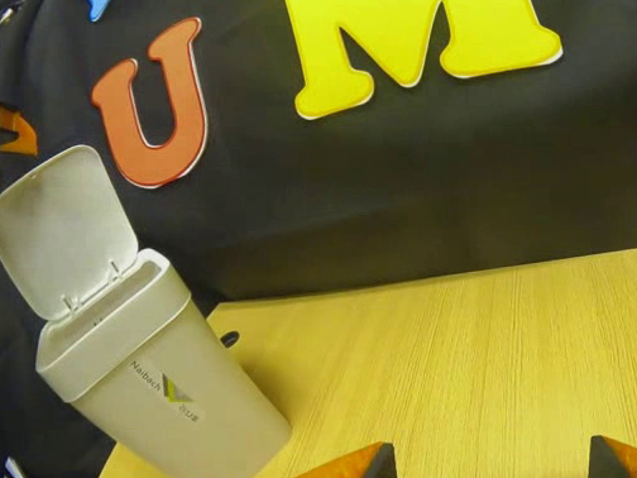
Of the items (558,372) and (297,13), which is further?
(297,13)

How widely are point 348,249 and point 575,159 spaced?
0.394 m

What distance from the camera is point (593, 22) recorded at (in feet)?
1.122

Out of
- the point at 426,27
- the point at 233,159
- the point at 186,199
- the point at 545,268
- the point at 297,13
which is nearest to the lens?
the point at 426,27

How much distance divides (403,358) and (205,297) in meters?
0.546

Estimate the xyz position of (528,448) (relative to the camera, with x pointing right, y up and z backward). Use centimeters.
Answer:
(19.5, -24.6, -32.1)

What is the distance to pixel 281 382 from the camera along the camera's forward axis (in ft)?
2.009

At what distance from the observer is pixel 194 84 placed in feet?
2.070

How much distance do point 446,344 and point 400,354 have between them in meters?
0.071

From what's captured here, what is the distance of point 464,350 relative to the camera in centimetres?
49.9

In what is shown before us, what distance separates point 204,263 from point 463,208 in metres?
0.536

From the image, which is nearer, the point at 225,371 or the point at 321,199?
the point at 225,371

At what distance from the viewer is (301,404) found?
54.7 cm

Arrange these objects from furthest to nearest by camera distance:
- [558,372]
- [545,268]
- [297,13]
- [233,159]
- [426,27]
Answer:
[233,159] > [545,268] > [297,13] > [426,27] > [558,372]

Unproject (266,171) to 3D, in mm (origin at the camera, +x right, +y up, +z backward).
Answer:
(-91, 121, -648)

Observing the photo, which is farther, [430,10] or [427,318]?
[427,318]

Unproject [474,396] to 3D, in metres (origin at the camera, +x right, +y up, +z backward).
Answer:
(0.173, -0.214, -0.421)

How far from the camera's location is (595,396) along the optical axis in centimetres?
33.0

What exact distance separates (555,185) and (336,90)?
343 mm

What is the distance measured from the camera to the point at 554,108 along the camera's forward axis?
1.383 feet

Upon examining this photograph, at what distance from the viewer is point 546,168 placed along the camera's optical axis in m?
0.473

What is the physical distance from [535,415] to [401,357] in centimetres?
22.2

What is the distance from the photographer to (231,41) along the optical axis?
56.8cm
